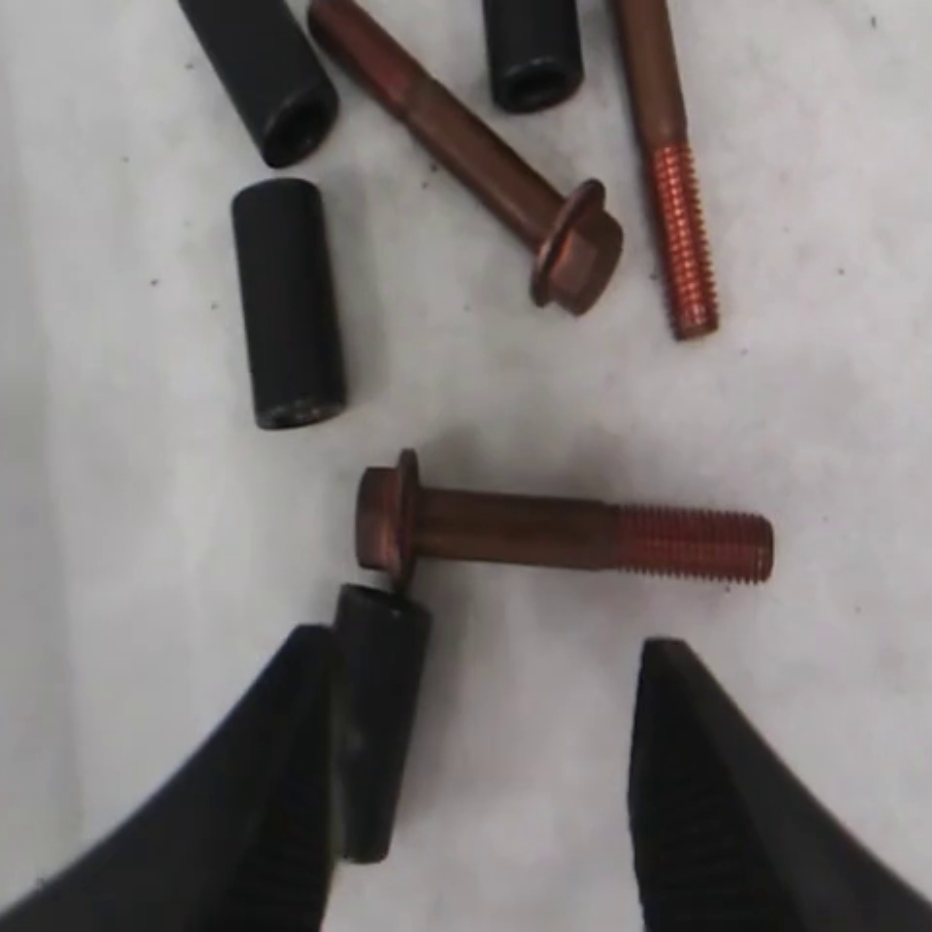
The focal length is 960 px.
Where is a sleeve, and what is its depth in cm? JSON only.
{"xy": [381, 729], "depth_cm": 15.5}
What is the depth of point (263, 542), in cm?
17.5
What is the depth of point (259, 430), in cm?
17.8
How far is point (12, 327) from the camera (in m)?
0.189
